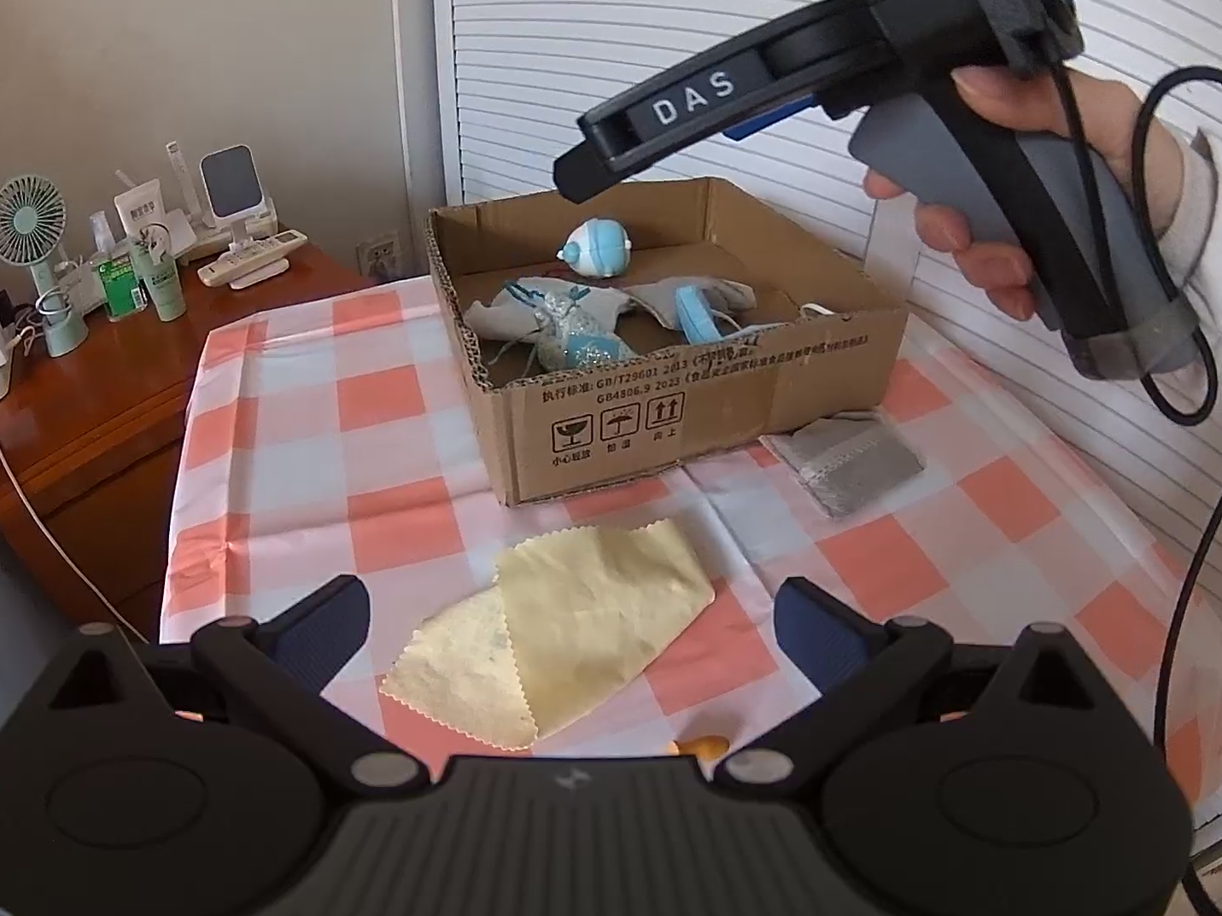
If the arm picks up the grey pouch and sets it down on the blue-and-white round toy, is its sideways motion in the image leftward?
Yes
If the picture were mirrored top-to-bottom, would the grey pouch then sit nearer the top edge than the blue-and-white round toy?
Yes
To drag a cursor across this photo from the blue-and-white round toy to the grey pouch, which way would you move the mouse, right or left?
Right
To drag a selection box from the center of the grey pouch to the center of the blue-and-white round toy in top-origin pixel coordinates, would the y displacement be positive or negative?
Negative
